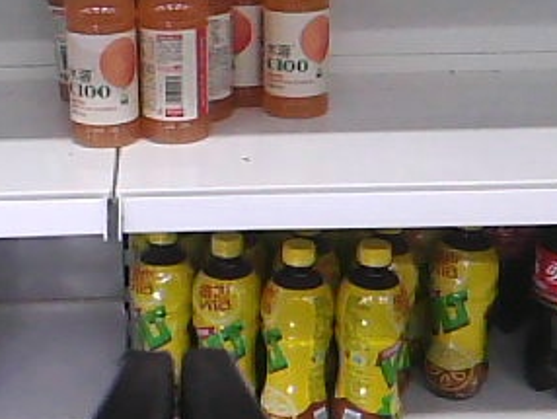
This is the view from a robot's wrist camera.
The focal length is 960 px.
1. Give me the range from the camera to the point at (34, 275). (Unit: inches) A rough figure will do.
Looks like 46 inches.
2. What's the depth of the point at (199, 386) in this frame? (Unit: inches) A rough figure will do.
About 4 inches.
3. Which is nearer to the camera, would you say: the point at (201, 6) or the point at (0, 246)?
The point at (201, 6).
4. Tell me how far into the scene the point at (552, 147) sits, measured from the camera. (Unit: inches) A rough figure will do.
It's about 34 inches away.
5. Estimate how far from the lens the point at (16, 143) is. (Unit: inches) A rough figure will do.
Maybe 34 inches.
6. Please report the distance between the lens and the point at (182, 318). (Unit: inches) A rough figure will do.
About 37 inches from the camera.
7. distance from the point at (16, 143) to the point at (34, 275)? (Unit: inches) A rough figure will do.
13 inches or so.
